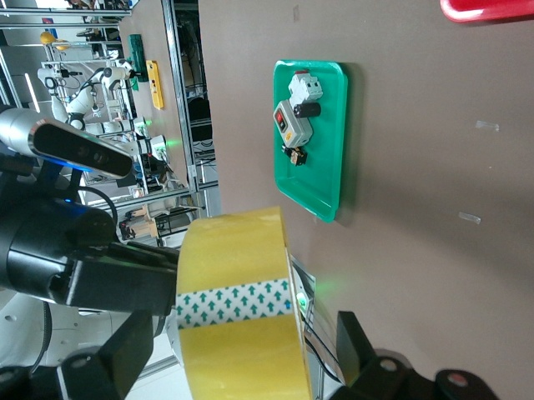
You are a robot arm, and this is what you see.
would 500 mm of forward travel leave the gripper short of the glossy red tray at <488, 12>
No.
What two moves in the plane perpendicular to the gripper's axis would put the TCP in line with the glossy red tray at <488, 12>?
254 mm right, 243 mm up.
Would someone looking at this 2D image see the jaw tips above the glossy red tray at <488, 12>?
No.
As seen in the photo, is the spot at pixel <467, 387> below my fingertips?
Yes.
